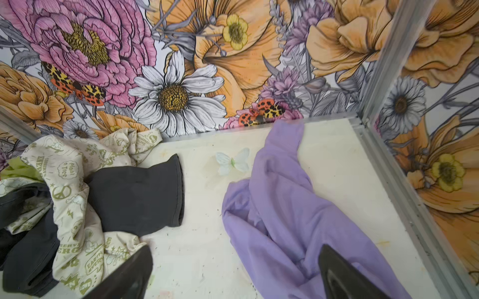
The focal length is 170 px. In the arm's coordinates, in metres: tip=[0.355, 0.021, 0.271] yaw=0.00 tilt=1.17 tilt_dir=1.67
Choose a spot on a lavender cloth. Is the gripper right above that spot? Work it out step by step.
Lavender cloth: at (280, 223)
Going straight down, the gripper lands at: (264, 288)
Error right in the picture ~ 0.040 m
Error up in the picture ~ 0.089 m
Picture right, in the arm's axes = (cos(yaw), sin(yaw)) = (cos(0.00), sin(0.00)) = (1.000, 0.000)
Picture up, in the arm's axes = (-sin(yaw), cos(yaw)) = (0.000, 1.000)
Move = error right * picture right + error up * picture up = 0.040 * (1.000, 0.000) + 0.089 * (0.000, 1.000) = (0.040, 0.089) m
Target = tip + move = (0.355, 0.021) + (0.040, 0.089) = (0.395, 0.110) m
Length of the move = sqrt(0.040**2 + 0.089**2) = 0.098 m
Lined up (within 0.02 m)? 0.098 >= 0.02, so no
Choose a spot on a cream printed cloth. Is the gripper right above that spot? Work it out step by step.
Cream printed cloth: at (92, 252)
Going straight down, the gripper lands at: (264, 288)
Error right in the picture ~ -0.371 m
Error up in the picture ~ 0.067 m
Picture right, in the arm's axes = (cos(yaw), sin(yaw)) = (cos(0.00), sin(0.00)) = (1.000, 0.000)
Picture up, in the arm's axes = (-sin(yaw), cos(yaw)) = (0.000, 1.000)
Move = error right * picture right + error up * picture up = -0.371 * (1.000, 0.000) + 0.067 * (0.000, 1.000) = (-0.371, 0.067) m
Target = tip + move = (0.355, 0.021) + (-0.371, 0.067) = (-0.016, 0.088) m
Length of the move = sqrt((-0.371)**2 + 0.067**2) = 0.377 m
Lined up (within 0.02 m)? 0.377 >= 0.02, so no
